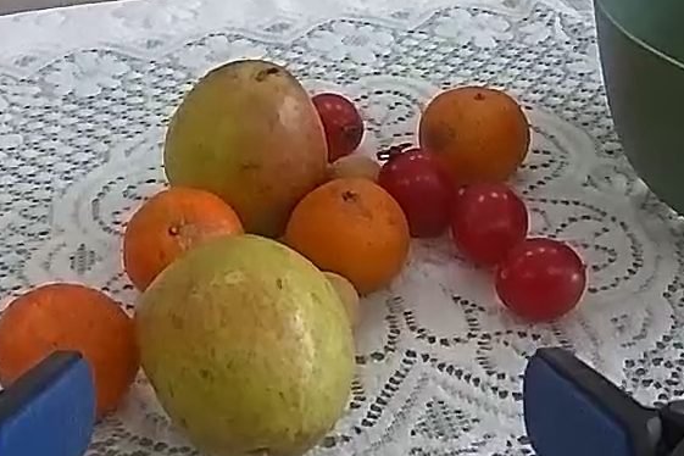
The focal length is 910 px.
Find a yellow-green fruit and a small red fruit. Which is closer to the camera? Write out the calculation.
Yellow-green fruit: at (244, 333), depth ≈ 23.8 cm
Small red fruit: at (413, 178), depth ≈ 35.1 cm
Compare the depths: 23.8 < 35.1
Closer to the camera: yellow-green fruit
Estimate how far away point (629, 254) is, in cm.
34.5
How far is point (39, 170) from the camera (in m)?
0.414
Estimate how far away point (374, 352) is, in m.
0.306
